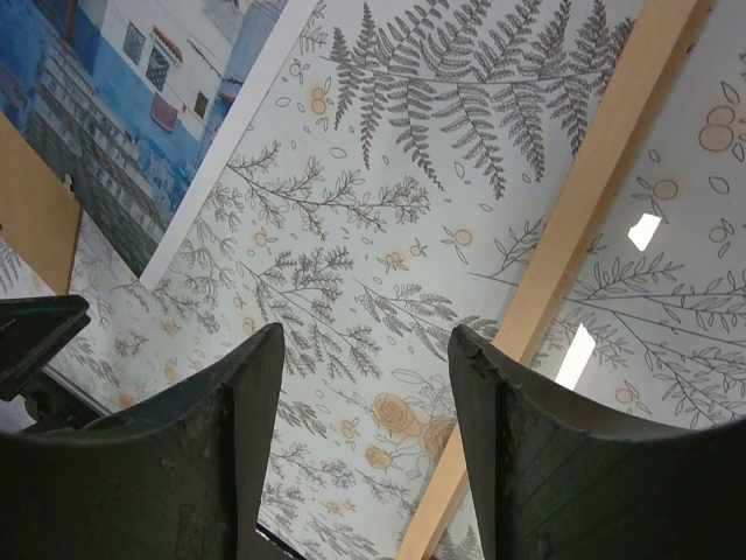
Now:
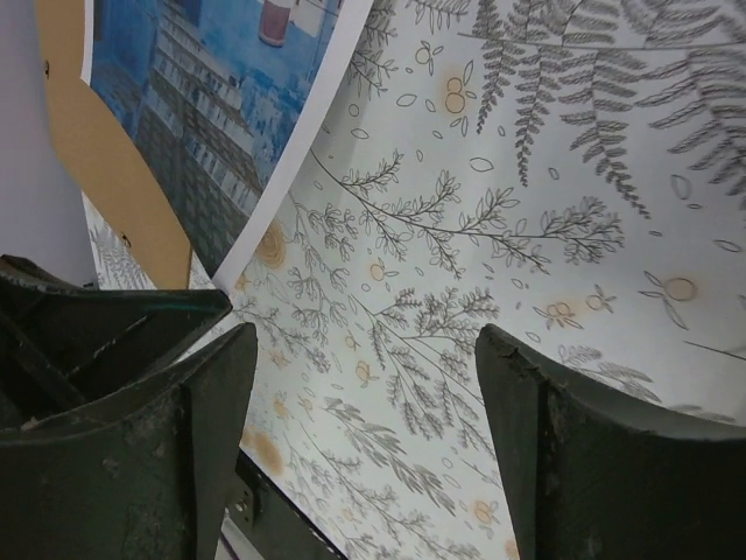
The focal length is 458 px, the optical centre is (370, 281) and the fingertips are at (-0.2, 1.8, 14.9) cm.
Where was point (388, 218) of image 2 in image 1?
[269, 194]
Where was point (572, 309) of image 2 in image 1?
[402, 257]
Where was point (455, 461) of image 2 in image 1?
[325, 390]
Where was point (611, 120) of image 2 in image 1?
[419, 125]
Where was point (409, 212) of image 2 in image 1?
[286, 189]
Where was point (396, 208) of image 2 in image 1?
[276, 186]
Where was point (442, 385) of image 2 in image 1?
[313, 328]
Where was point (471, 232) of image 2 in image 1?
[332, 204]
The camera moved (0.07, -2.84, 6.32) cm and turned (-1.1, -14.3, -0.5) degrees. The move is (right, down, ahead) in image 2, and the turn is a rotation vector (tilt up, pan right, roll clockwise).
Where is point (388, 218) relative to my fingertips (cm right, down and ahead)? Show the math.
Match in image 1: (269, 194)
Lens distortion: small
With the camera's turn undone = (269, 194) rotated by (1.1, 14.3, 0.5) degrees = (386, 187)
Disparity in y = 187 - 218 = -31 px
Pixels from centre = 187 - 281 = -94 px
Depth = (focal length * move down - pixels from centre * move ahead) / disparity = (458 * (-2.84) - (-94) * 6.32) / (-31) = (-1300.72 - (-594.08)) / (-31) = -706.64 / (-31) = 22.8 cm
Right of the camera = (x - centre x) * depth / focal length = (388 - 370) * 22.8 / 458 = 0.9 cm
Down from the camera = (y - centre y) * depth / focal length = (218 - 281) * 22.8 / 458 = -3.1 cm
Offset = (right, down, depth) - fingertips = (0.9, -3.1, 22.8) - (-0.2, 1.8, 14.9) = (1.1, -4.9, 7.9) cm
Is that point where the fingertips would close? no
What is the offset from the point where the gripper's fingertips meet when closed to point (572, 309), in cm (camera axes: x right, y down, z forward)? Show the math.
Match in image 1: (402, 257)
Lens distortion: small
With the camera's turn undone = (402, 257) rotated by (1.1, 14.3, 0.5) degrees = (522, 247)
Disparity in y = 247 - 309 = -62 px
Pixels from centre = 247 - 281 = -34 px
Depth = (focal length * move down - pixels from centre * move ahead) / disparity = (458 * (-2.84) - (-34) * 6.32) / (-62) = (-1300.72 - (-214.88)) / (-62) = -1085.84 / (-62) = 17.5 cm
Right of the camera = (x - centre x) * depth / focal length = (572 - 370) * 17.5 / 458 = 7.7 cm
Down from the camera = (y - centre y) * depth / focal length = (309 - 281) * 17.5 / 458 = 1.1 cm
Offset = (right, down, depth) - fingertips = (7.7, 1.1, 17.5) - (-0.2, 1.8, 14.9) = (7.9, -0.7, 2.6) cm
Is that point where the fingertips would close? no
